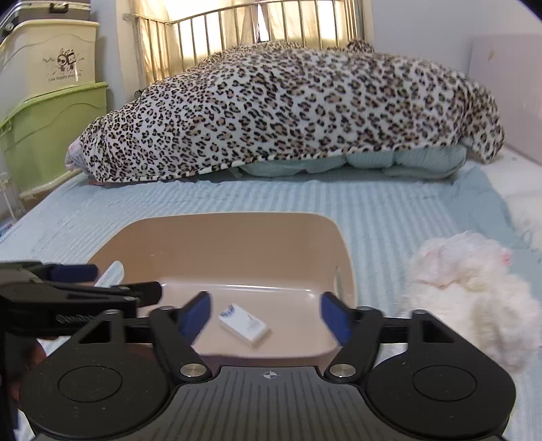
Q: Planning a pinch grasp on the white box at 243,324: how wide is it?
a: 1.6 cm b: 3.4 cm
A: b
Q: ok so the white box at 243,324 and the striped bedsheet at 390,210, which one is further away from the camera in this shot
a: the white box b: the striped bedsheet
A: b
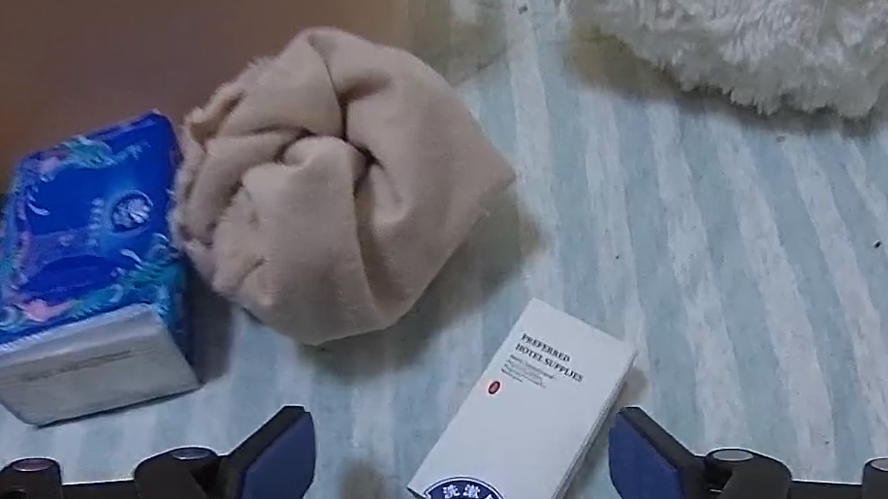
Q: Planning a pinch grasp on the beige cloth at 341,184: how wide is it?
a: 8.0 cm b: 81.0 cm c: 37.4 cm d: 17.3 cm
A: a
